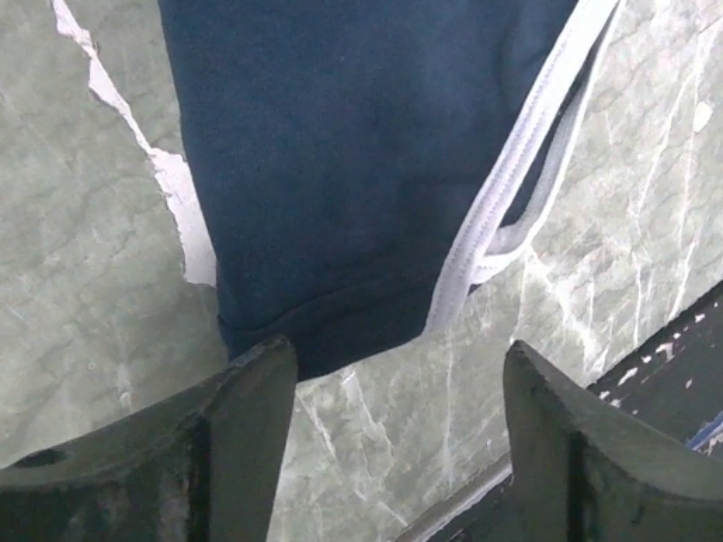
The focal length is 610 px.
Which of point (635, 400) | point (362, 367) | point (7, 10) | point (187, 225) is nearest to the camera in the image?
point (7, 10)

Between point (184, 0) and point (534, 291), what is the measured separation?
0.131 metres

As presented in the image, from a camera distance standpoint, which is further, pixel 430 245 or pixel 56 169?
pixel 430 245

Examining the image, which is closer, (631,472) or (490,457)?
(631,472)

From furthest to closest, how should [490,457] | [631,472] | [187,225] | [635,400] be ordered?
[635,400] → [490,457] → [187,225] → [631,472]

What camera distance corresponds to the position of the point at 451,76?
0.148 meters

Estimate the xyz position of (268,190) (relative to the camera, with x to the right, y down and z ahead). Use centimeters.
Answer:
(-2.0, -1.8, 13.8)

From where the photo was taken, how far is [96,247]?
13.8 centimetres

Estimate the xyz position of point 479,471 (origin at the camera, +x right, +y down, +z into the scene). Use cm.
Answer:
(4.1, 7.0, 20.7)

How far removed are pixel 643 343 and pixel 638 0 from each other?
0.125 m

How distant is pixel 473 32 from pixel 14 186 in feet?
0.353

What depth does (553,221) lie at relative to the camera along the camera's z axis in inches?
7.51

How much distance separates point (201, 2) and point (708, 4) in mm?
169

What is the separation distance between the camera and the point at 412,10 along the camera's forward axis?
139 millimetres

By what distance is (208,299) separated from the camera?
0.496 ft

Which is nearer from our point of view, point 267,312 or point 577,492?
point 577,492

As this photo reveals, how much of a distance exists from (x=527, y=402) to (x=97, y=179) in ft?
0.328

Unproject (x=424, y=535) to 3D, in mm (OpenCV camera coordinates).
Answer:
(22, 90, 203)

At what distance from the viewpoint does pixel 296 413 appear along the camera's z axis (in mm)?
170

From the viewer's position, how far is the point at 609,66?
184 millimetres

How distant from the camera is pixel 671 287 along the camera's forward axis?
0.225 meters

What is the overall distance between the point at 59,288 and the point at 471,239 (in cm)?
9.9

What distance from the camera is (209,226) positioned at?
0.472 feet
